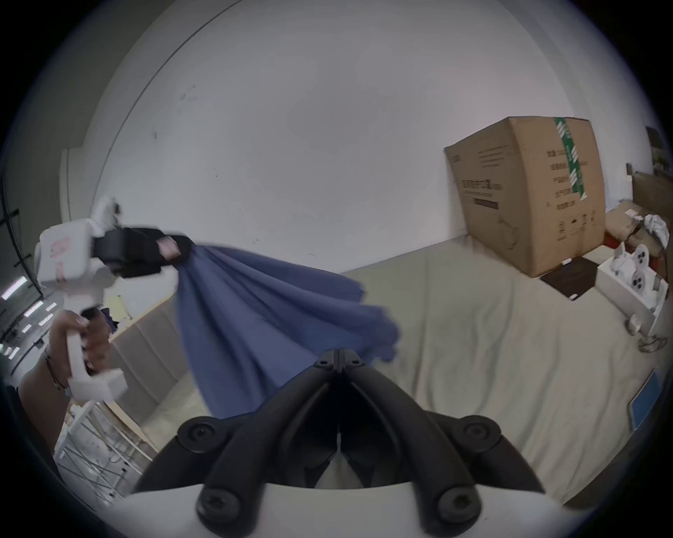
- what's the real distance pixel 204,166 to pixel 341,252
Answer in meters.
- 1.175 m
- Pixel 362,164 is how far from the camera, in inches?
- 37.9 in
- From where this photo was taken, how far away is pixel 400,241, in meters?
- 1.083 m
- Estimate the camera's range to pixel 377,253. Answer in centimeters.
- 113.6 cm
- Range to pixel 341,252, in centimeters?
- 117.3 cm
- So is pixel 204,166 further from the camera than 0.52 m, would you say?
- yes
